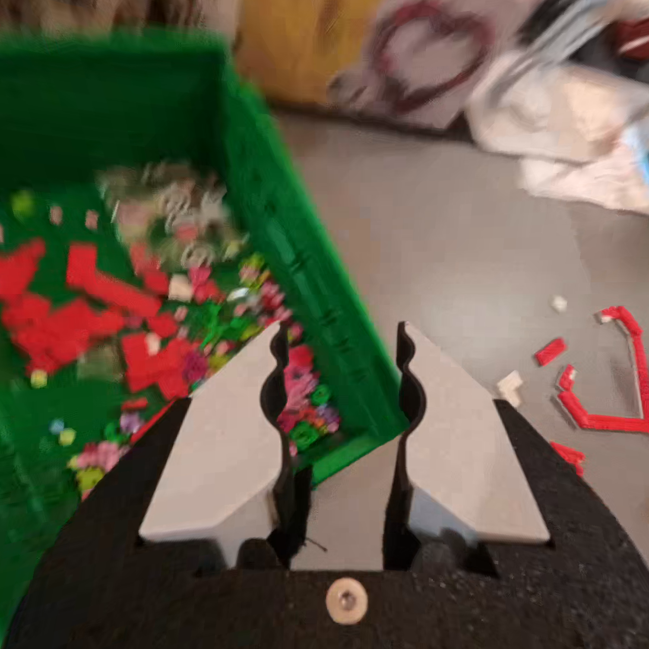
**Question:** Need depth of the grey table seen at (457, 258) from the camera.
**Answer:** 397 millimeters

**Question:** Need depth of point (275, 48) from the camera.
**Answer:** 336 millimeters

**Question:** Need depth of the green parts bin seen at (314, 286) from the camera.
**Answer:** 255 millimeters

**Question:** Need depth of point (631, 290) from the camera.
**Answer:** 485 millimeters

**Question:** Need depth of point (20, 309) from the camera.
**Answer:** 247 millimeters

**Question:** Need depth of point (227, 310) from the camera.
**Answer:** 293 millimeters

